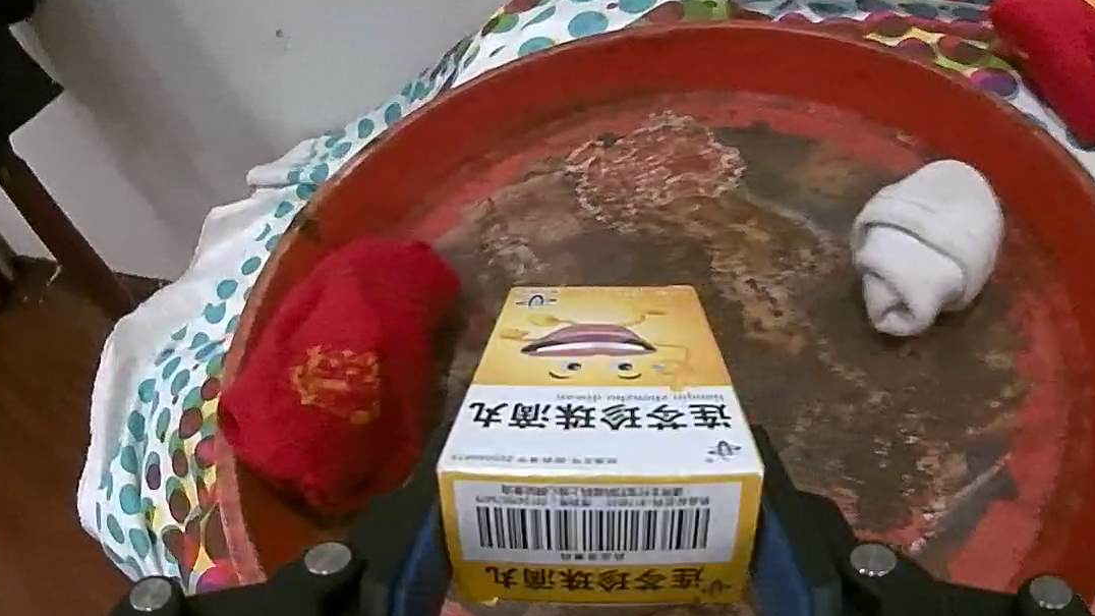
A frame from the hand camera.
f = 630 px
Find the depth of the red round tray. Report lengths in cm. approx. 16.2 cm
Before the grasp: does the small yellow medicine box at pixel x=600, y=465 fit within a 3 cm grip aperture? no
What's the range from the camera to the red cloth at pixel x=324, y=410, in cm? approx. 16.5 cm
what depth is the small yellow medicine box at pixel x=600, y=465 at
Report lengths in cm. approx. 9.3 cm
